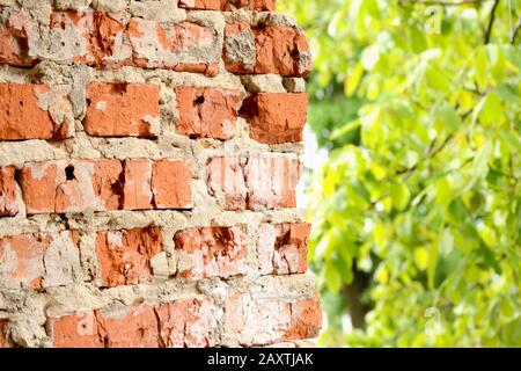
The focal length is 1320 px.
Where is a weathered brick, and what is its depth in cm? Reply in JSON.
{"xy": [105, 186], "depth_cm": 190.9}
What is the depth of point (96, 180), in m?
1.904
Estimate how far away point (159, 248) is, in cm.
193.4
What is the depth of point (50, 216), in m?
1.882
